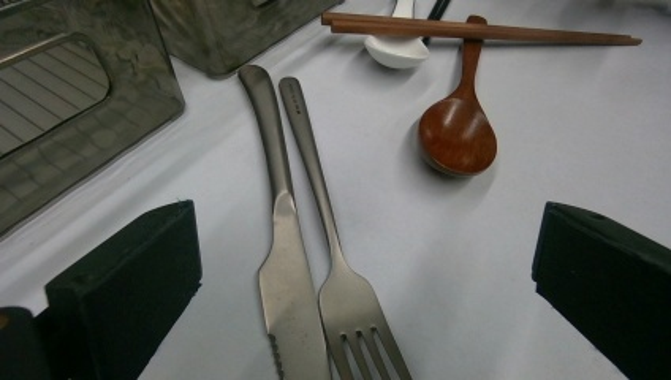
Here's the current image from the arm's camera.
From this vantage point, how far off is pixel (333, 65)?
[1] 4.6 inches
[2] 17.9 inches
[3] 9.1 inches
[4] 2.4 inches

[3] 9.1 inches

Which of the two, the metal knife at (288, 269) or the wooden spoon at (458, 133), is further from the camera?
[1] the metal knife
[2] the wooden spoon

[2] the wooden spoon

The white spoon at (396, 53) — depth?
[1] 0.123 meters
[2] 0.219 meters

[2] 0.219 meters

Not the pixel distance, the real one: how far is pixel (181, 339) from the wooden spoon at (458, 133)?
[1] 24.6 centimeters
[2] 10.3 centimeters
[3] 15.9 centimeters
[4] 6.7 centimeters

[3] 15.9 centimeters

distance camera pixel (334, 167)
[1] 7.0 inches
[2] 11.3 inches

[1] 7.0 inches

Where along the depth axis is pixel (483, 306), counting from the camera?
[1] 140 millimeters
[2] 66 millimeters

[1] 140 millimeters

